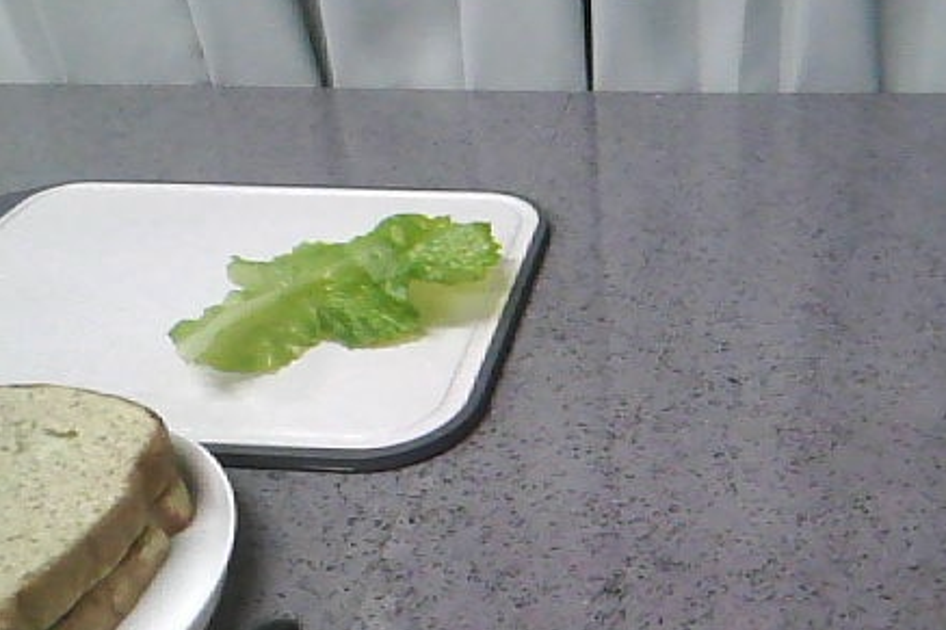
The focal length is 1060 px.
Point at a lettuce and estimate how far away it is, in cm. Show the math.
Position in the image: (297, 302)
Edge pixels: (172, 338), (501, 251)
Apparent size = sqrt((501 - 172)**2 + (338 - 251)**2) = 340 px
True size ~ 14.9 cm
Depth = focal length * true size / apparent size = 1060 * 14.9 / 340 = 46.5 cm
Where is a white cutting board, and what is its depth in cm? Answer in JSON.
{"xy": [70, 291], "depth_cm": 53.1}
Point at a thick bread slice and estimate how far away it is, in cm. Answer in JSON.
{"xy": [50, 477], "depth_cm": 35.3}
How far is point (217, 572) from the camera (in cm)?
34.4
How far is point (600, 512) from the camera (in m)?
0.394
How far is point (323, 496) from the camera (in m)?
0.406
